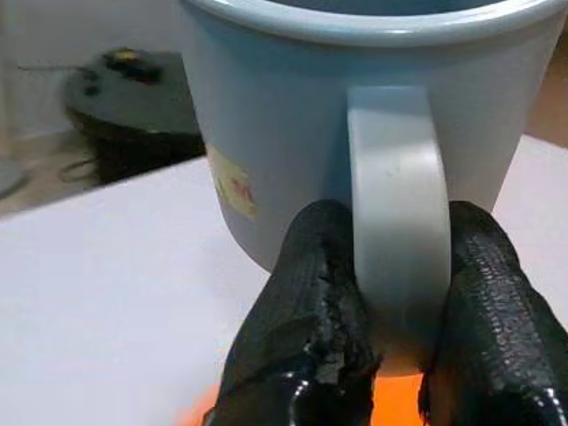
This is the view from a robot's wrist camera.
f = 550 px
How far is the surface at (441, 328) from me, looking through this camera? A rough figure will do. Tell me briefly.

Roughly 7 cm from the viewpoint.

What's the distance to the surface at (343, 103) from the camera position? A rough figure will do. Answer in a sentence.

That's 8 cm.

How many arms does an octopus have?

Eight

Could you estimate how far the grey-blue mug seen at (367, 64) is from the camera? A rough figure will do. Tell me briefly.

8 cm from the camera.

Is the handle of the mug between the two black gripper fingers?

Yes, it is.

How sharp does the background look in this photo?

The background looks soft and blurry.

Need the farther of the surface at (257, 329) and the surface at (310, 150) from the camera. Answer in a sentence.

The more distant is the surface at (310, 150).

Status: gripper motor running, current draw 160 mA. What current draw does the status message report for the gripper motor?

160 mA

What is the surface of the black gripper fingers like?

They look wrinkled and textured, with some shiny patches.

